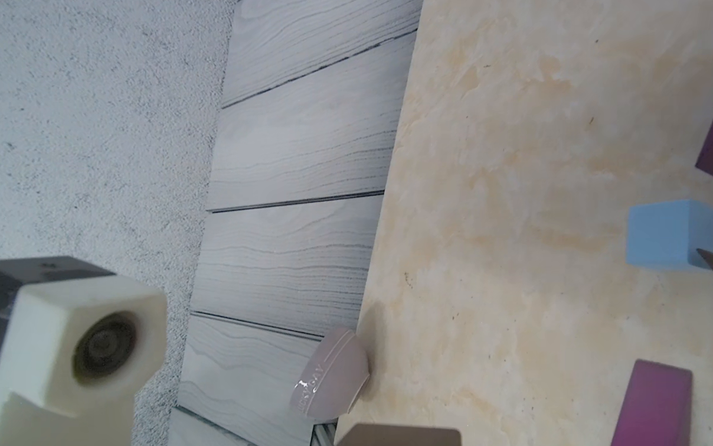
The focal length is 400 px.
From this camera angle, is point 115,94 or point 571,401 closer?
point 571,401

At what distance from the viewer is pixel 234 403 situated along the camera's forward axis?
24.46 inches

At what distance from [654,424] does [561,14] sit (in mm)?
282

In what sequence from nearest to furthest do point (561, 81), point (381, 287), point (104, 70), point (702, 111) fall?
point (702, 111), point (561, 81), point (381, 287), point (104, 70)

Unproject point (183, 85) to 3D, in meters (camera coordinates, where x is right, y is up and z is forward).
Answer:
(-0.248, 0.185, 0.620)

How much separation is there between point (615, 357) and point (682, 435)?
0.05 meters

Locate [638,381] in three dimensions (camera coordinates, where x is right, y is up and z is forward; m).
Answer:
(0.156, -0.082, 0.199)

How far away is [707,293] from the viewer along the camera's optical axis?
0.594ft

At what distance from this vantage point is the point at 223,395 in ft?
2.04

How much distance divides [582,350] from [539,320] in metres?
0.04

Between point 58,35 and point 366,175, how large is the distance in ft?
1.39

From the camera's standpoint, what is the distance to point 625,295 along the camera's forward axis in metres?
0.22

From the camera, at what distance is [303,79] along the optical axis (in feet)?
1.88

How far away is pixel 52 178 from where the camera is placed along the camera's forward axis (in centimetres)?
57.9

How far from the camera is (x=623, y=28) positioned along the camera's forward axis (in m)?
0.25

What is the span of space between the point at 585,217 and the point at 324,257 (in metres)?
0.41

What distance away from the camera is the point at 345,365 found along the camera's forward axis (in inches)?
17.35

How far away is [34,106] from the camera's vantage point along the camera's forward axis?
21.97 inches

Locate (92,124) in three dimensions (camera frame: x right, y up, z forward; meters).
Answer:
(-0.349, 0.122, 0.584)

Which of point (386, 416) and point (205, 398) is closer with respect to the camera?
point (386, 416)

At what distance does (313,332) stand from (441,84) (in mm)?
388

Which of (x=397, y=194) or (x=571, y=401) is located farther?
(x=397, y=194)

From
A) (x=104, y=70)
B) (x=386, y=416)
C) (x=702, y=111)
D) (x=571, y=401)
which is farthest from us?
(x=104, y=70)
